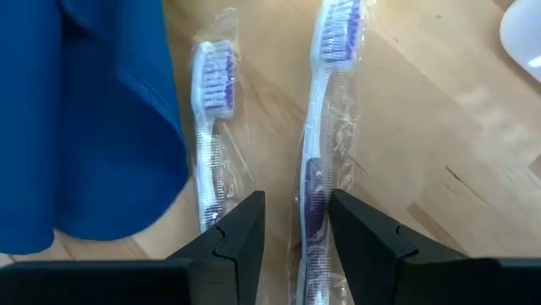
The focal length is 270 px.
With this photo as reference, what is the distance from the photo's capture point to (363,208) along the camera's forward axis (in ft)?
0.279

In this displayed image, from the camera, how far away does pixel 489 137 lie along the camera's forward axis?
0.108 meters

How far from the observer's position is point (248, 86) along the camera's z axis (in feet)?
0.369

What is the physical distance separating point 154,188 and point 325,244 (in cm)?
7.1

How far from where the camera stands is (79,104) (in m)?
0.112

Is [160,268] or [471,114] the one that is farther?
[471,114]

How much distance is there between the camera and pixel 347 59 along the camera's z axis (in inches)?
4.14

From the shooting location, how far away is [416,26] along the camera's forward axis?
0.368ft

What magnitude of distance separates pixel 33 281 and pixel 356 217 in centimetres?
7.0

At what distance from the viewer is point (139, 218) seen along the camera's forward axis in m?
0.110

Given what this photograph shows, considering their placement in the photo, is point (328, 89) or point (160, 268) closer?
point (160, 268)

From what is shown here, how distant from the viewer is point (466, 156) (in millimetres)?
108

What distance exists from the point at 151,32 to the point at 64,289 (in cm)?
9.6

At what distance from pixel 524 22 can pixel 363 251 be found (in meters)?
0.102

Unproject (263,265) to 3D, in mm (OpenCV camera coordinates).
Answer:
(-5, 45, 108)

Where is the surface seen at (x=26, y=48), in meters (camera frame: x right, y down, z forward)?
(-0.091, -0.038, 0.099)
